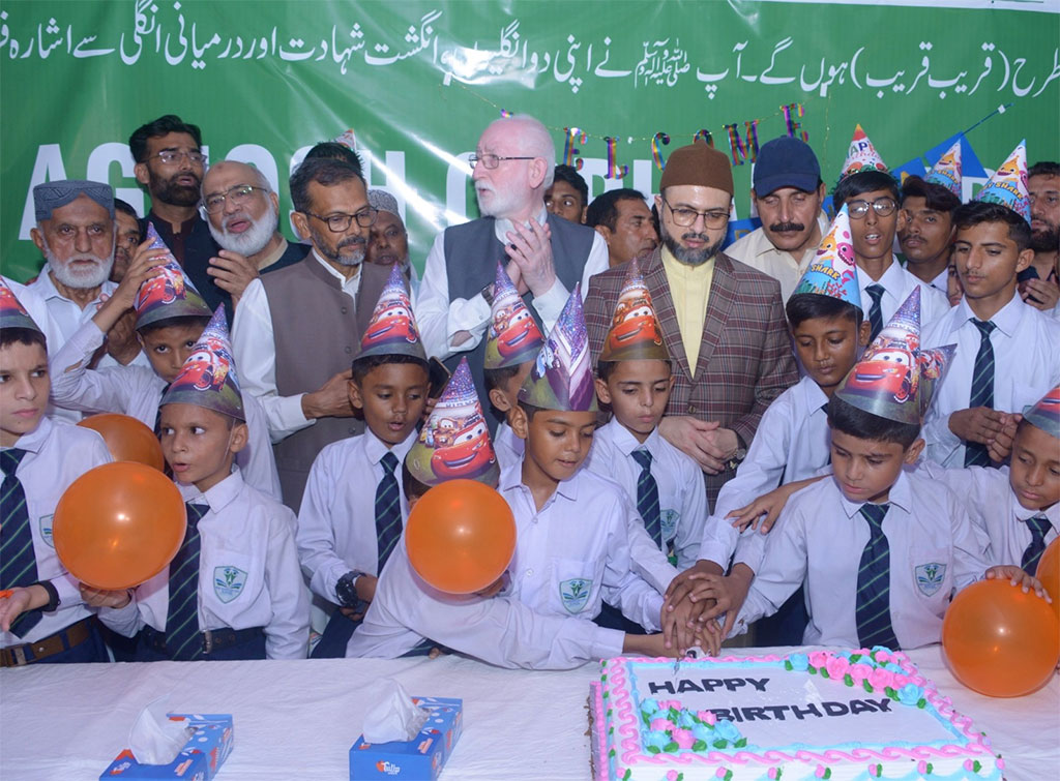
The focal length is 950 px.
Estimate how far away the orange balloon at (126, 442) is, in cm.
254.7
